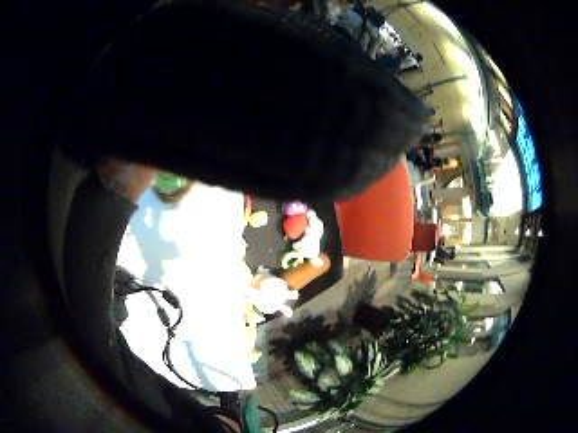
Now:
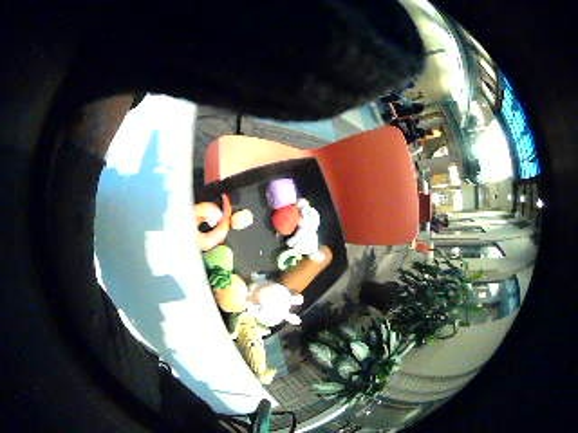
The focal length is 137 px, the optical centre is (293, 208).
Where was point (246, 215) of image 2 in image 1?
[263, 216]
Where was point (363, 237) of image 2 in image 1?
[361, 252]
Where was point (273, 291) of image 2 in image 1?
[273, 283]
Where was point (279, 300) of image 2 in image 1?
[277, 291]
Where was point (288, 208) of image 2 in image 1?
[298, 216]
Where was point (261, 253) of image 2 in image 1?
[269, 251]
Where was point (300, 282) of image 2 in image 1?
[298, 281]
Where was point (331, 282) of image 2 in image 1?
[326, 287]
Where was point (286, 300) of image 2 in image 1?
[283, 293]
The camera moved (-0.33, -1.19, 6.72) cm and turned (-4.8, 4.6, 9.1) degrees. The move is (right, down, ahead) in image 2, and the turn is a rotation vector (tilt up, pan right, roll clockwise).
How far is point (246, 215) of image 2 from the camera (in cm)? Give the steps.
In image 1: (263, 216)
Lens distortion: small
With the camera's turn undone = (263, 216) rotated by (4.8, -4.6, -9.1) degrees = (252, 210)
Parallax in x = 252 − 246 = 6 px, too small to triangulate
Depth ≈ 32.7 cm
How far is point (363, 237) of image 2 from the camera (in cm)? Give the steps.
In image 1: (361, 252)
Lens distortion: too large to triangulate
Depth ≈ 41.8 cm
